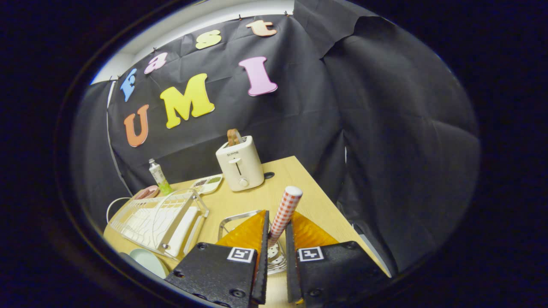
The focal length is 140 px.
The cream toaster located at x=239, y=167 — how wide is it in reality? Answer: roughly 130mm
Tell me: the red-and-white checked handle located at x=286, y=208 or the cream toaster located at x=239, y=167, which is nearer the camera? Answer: the red-and-white checked handle
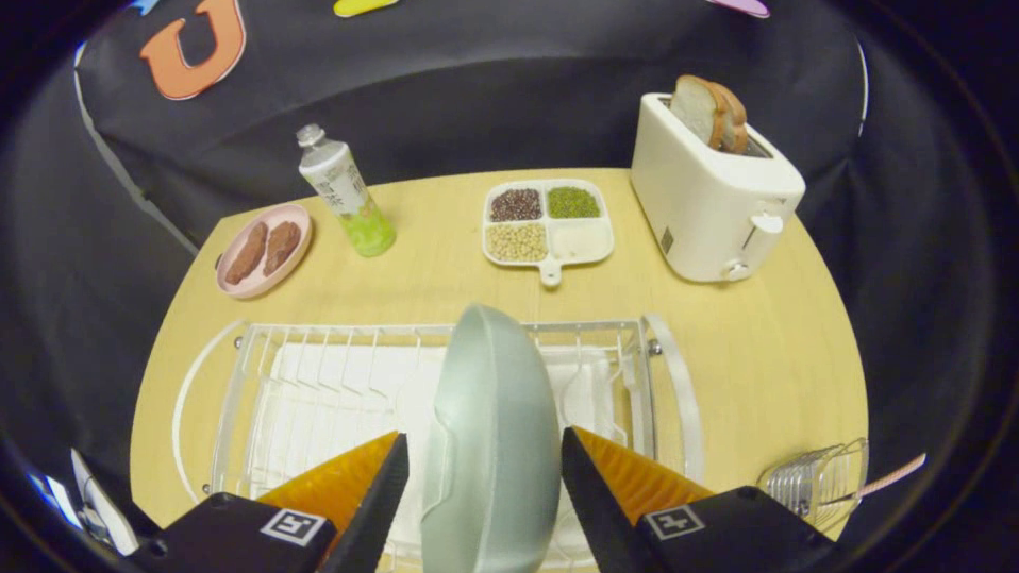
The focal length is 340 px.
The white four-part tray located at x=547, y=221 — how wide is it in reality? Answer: roughly 173mm
